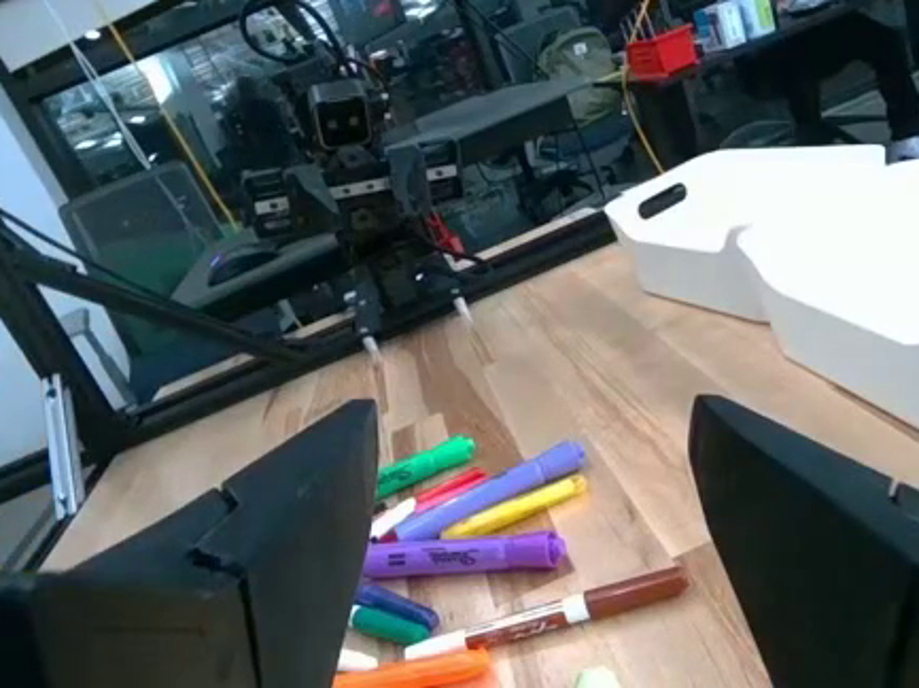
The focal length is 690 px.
Could you estimate how far the green highlighter located at column 453, row 453 is from the camera (cm)? Answer in a sentence.
It's 46.6 cm away.

Does the TCP fall short of the yellow marker located at column 518, row 508 after 54 cm along its heading? True or false?
false

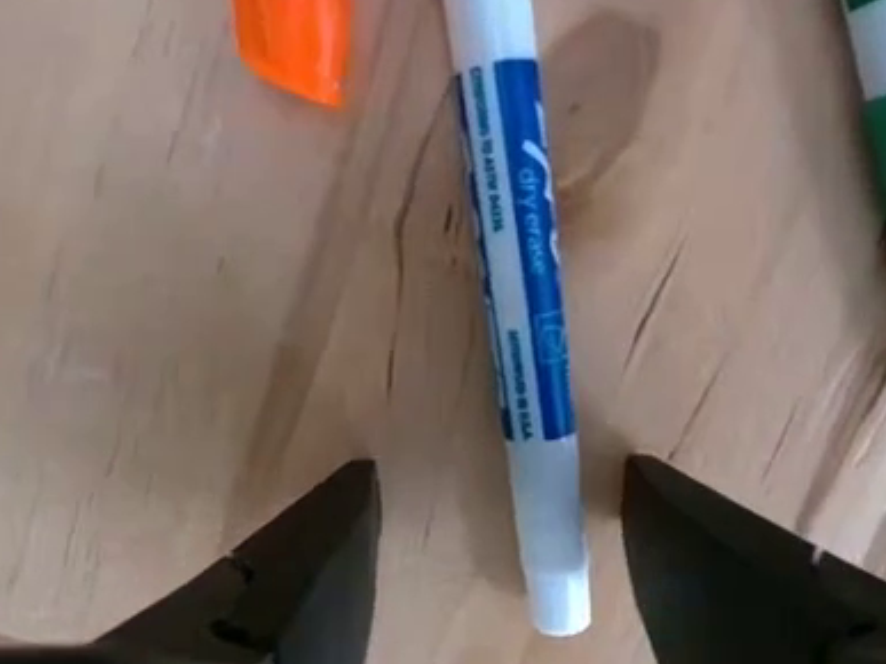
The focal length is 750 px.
Could you estimate how far the blue marker located at column 543, row 369 is from the camera (cm)? Answer in a sentence.
It's 8.5 cm away.

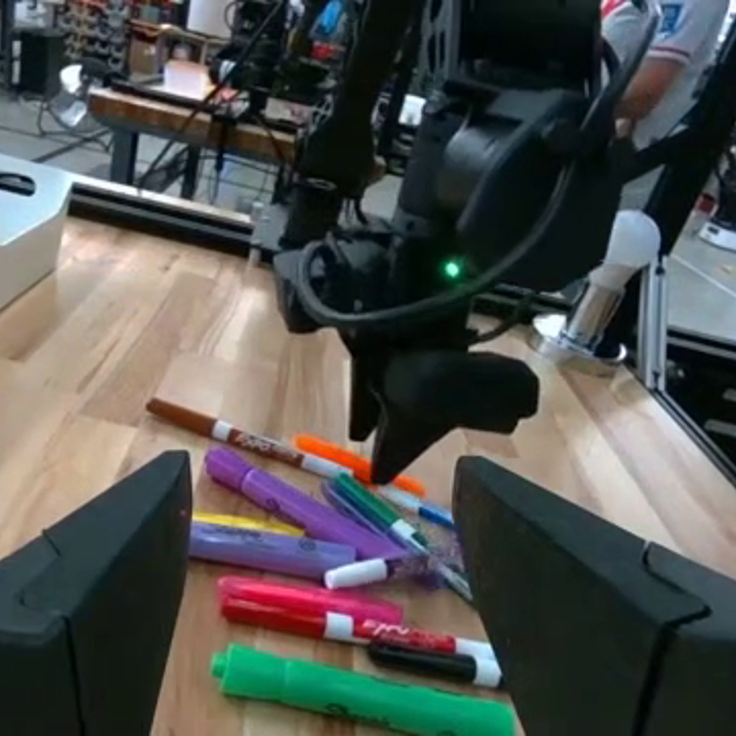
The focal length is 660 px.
Could you estimate how far the green marker located at column 369, row 706 is from the camera (cm)? Answer in a sentence.
It's 25.4 cm away.

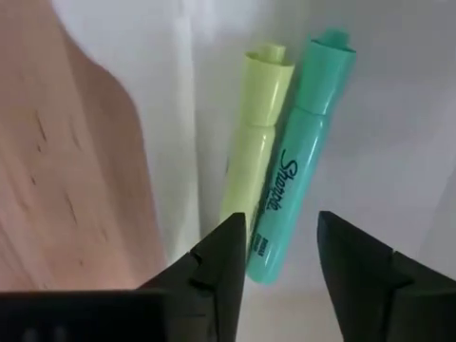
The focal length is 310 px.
Could you estimate how far the yellow-green marker located at column 267, row 75 is from the camera (cm)? Answer in a sentence.
It's 10.8 cm away.

